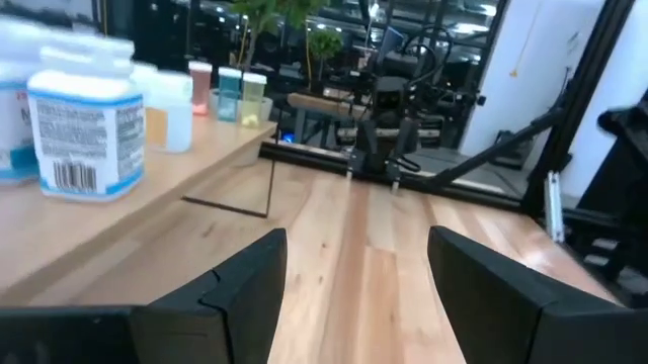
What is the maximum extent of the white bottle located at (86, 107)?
approximately 7.6 cm

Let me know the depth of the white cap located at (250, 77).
approximately 38.3 cm

